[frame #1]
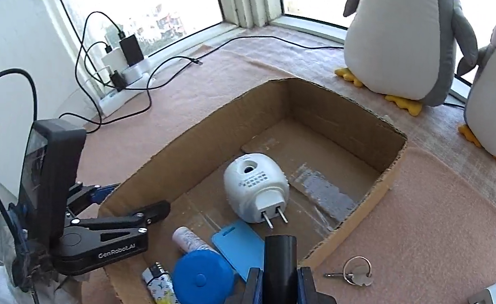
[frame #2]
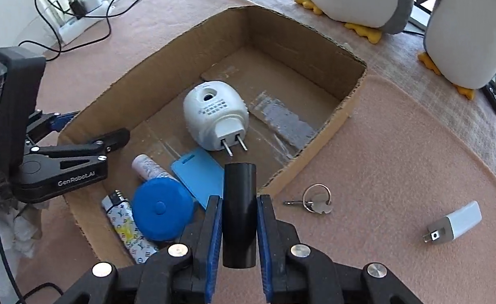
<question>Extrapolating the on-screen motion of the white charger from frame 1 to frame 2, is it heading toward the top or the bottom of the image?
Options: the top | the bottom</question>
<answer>the top</answer>
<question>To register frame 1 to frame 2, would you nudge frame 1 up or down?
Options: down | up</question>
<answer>up</answer>
